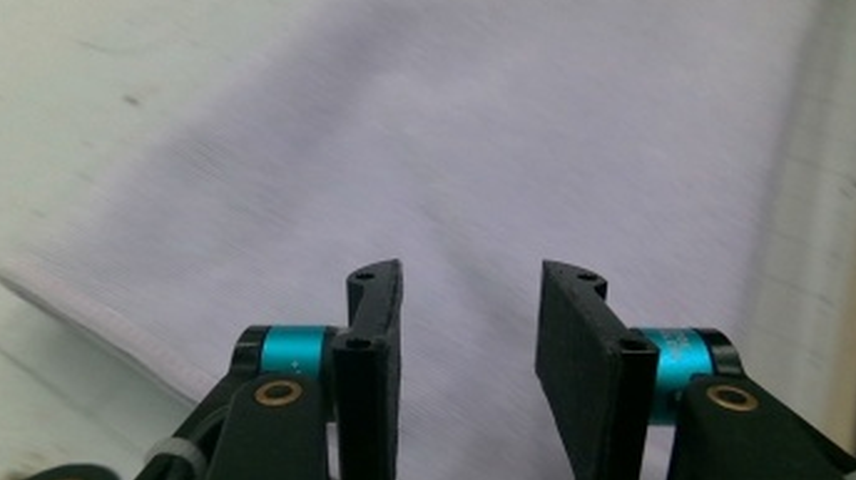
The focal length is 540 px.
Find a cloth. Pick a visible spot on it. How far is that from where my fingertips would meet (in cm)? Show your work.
Where the fingertips would meet: at (464, 317), depth ≈ 11.4 cm
Cloth: at (471, 130), depth ≈ 20.6 cm
Forward = object depth - fingertip depth = 20.6 - 11.4 = 9.2 cm
Right of the fingertips ≈ 1.1 cm
Down from the fingertips ≈ -6.5 cm
Distance = sqrt(forward^2 + right^2 + down^2) = sqrt(9.2^2 + 1.1^2 + (-6.5)^2) = 11.3 cm
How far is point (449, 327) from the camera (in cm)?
15.9
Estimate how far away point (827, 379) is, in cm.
15.0
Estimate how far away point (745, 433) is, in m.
0.065
